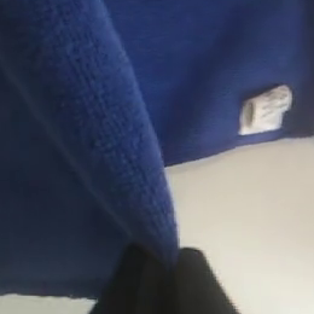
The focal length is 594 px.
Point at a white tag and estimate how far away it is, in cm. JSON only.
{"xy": [263, 108], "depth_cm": 27.8}
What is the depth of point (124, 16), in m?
0.236
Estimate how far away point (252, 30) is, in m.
0.269
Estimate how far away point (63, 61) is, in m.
0.124
